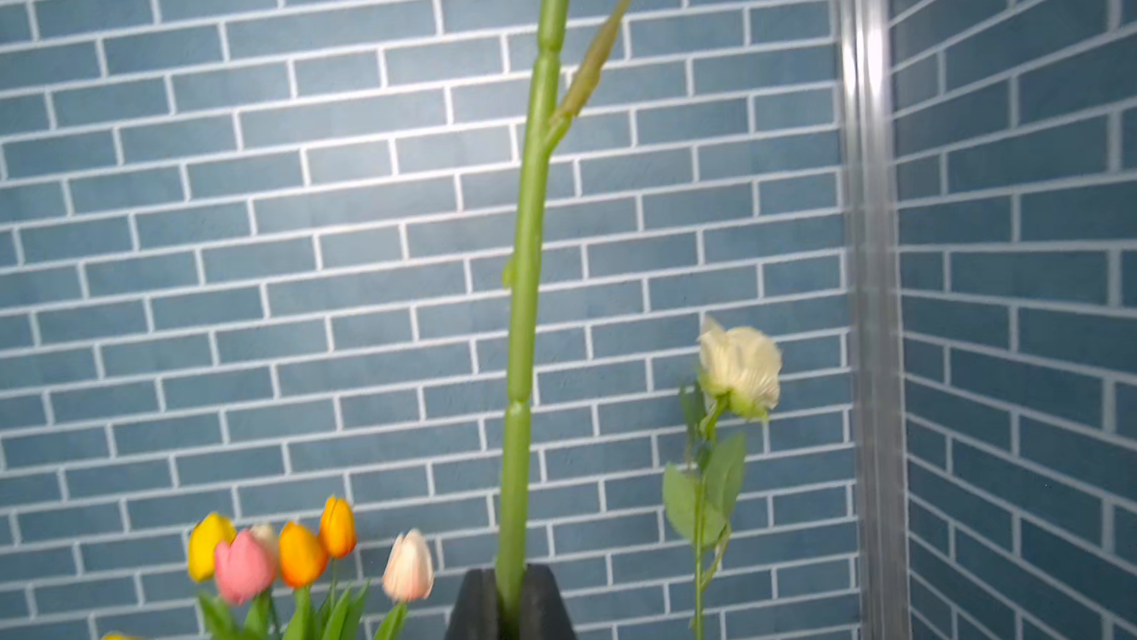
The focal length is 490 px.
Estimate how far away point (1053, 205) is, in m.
0.369
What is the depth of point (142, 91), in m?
0.508
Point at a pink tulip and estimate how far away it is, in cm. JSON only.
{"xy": [242, 558], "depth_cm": 35.5}
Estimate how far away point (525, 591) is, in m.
0.085
